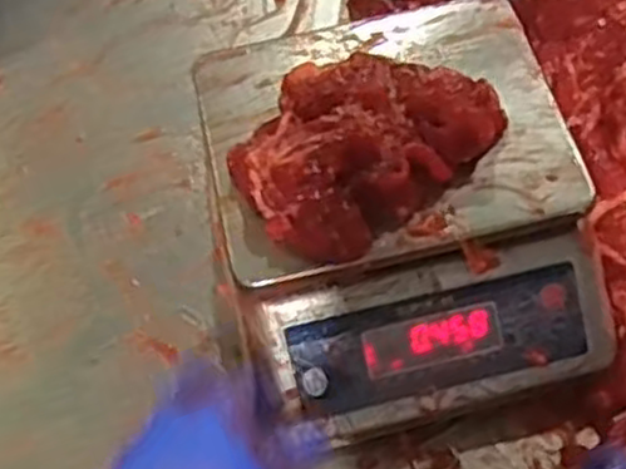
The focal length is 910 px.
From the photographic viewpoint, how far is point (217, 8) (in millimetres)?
795

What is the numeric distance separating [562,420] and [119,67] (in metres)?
0.460

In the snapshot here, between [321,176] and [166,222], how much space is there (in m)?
0.208

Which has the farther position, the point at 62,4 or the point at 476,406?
the point at 62,4

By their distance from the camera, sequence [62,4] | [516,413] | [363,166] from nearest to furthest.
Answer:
[363,166] → [516,413] → [62,4]

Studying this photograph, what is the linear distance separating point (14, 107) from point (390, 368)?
400mm

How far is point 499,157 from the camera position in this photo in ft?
1.835

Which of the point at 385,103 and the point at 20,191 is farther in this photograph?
the point at 20,191

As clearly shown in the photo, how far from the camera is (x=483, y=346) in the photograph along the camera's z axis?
0.562m

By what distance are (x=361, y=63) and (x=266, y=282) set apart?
0.155 m

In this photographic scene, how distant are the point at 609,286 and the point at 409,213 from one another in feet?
0.518

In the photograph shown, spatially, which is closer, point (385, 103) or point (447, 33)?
point (385, 103)

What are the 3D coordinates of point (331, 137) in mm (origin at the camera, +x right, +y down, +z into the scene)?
(11, -55, 514)

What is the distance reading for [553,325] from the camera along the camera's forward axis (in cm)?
56.0

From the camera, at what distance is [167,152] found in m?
0.719

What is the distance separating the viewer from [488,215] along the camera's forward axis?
53.9 centimetres

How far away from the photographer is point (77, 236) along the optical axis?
69.0cm

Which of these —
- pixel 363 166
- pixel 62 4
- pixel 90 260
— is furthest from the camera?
pixel 62 4

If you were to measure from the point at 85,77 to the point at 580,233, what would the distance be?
1.433ft

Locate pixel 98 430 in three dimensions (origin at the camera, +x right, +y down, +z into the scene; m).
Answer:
(-0.139, 0.128, 0.608)

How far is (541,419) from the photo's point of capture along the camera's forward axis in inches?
22.99

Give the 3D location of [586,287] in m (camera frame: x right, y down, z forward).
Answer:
(0.171, 0.033, 0.559)

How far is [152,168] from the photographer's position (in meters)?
0.713
